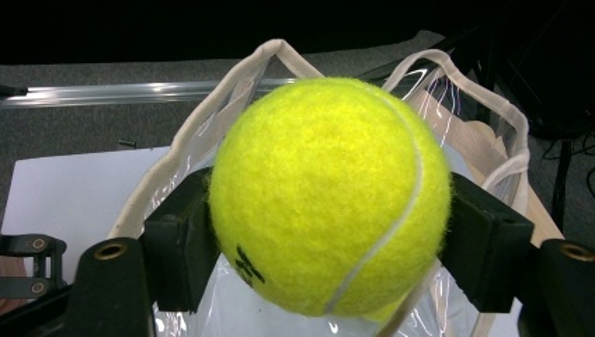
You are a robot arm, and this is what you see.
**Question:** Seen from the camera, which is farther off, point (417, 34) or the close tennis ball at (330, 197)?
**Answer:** point (417, 34)

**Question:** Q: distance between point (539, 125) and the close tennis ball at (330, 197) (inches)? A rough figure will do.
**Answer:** 64

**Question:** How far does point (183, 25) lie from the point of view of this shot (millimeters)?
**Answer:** 1137

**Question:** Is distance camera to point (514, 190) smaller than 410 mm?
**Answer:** Yes

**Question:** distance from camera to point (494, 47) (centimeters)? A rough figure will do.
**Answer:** 119

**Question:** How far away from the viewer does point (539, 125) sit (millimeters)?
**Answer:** 1299

